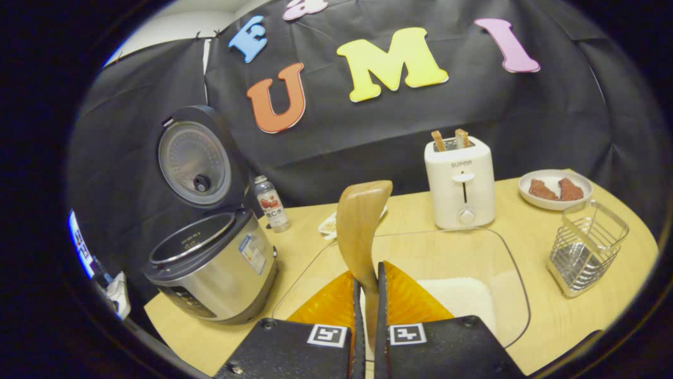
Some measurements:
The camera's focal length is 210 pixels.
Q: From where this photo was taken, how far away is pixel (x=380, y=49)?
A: around 0.565 m
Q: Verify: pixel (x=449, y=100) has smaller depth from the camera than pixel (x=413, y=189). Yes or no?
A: yes
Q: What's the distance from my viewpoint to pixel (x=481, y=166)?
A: around 0.289 m
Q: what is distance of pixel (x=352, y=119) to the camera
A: around 0.684 m
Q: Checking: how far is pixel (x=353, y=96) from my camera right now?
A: around 0.661 m
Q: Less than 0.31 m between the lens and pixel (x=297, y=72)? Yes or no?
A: no
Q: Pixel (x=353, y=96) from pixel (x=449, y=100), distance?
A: around 0.334 m
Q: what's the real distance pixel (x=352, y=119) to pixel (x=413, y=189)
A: around 0.358 m
